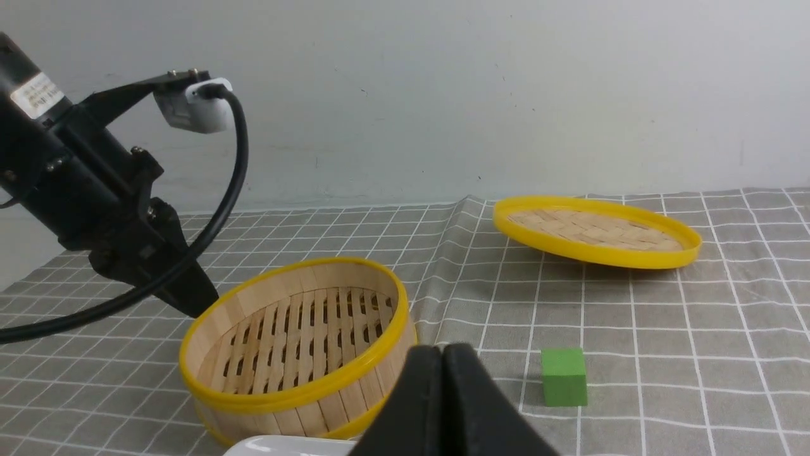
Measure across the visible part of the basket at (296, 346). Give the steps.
Real size: about 21.6 cm
Edge pixels: (180, 357), (415, 343)
Size in the image = sqrt((415 - 180)^2 + (357 - 343)^2) = 235 px
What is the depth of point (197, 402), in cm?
50.5
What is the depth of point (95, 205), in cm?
32.4
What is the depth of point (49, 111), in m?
0.297
